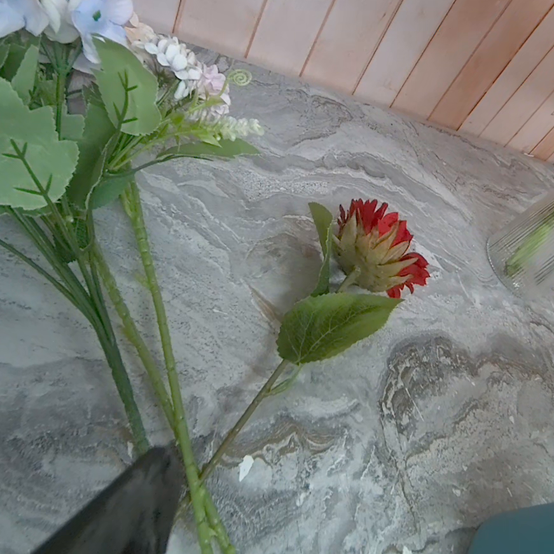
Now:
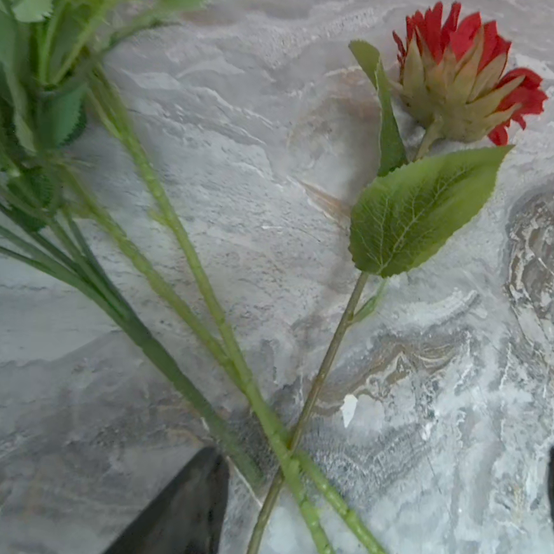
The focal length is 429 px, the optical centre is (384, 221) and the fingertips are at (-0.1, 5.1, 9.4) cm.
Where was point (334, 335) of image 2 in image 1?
[249, 405]
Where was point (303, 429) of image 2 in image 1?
[207, 474]
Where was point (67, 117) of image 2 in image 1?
[110, 192]
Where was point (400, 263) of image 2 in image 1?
[313, 358]
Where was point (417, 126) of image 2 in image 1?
[339, 271]
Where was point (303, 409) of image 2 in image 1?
[211, 458]
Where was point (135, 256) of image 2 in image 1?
[118, 303]
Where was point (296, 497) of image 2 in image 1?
[194, 525]
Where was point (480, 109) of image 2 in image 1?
[386, 271]
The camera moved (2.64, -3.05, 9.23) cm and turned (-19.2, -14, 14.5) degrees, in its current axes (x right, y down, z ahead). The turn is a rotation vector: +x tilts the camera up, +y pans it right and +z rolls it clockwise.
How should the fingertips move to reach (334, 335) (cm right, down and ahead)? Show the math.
Match in image 1: (249, 405)
Lens distortion: small, but non-square pixels can throw off triangulation
Depth by eye ≈ 19.2 cm
Right of the camera ≈ -2.3 cm
Down from the camera ≈ 4.8 cm
From the fingertips = (right, down, depth) - fingertips = (-2.3, 4.8, 19.2) - (-0.1, 5.1, 9.4) = (-2.2, -0.3, 9.8) cm
If I closed now, would that point be between the fingertips? no
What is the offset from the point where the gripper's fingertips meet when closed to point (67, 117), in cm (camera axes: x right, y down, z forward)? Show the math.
Match in image 1: (110, 192)
Lens distortion: small
With the camera's turn undone = (110, 192) rotated by (19.2, 14, -14.5) degrees = (214, 107)
Disparity in x = 214 - 67 = 147 px
Pixels from centre = 214 - 384 = -170 px
Depth = (focal length × move right - pixels from centre × move ahead) / disparity = (429 × 2.64 - (-170) × 9.23) / 147 = (1132.56 - (-1569.1)) / 147 = 2701.66 / 147 = 18.4 cm
Right of the camera ≈ -13.6 cm
Down from the camera ≈ -4.2 cm
From the fingertips = (right, down, depth) - fingertips = (-13.6, -4.2, 18.4) - (-0.1, 5.1, 9.4) = (-13.5, -9.3, 9.0) cm
If I closed now, would that point be between the fingertips? no
